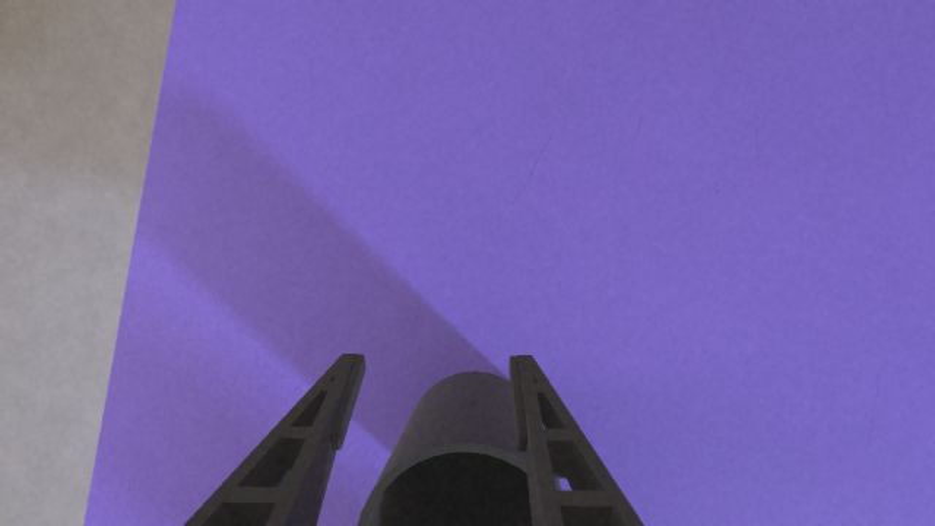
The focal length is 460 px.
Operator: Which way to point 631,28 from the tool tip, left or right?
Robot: right
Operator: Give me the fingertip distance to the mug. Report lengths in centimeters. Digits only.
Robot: 14
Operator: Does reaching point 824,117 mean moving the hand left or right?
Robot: right
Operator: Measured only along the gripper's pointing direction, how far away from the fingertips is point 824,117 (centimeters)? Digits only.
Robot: 15
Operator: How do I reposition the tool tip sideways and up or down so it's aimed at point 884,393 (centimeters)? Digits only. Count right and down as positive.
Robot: [+23, +9]
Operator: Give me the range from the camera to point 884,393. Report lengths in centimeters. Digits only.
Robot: 25
